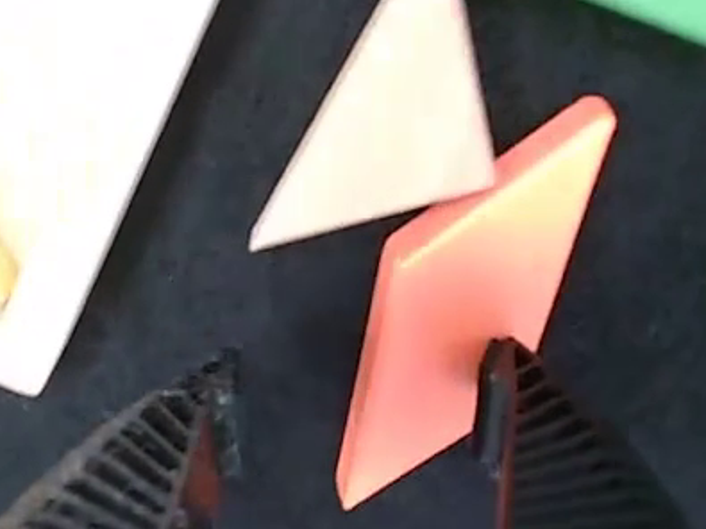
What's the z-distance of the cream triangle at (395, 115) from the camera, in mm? 104 mm
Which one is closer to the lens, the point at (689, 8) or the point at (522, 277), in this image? the point at (689, 8)
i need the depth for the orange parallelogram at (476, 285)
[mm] 118 mm
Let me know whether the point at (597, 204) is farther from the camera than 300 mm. nope
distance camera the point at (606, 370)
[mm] 133 mm
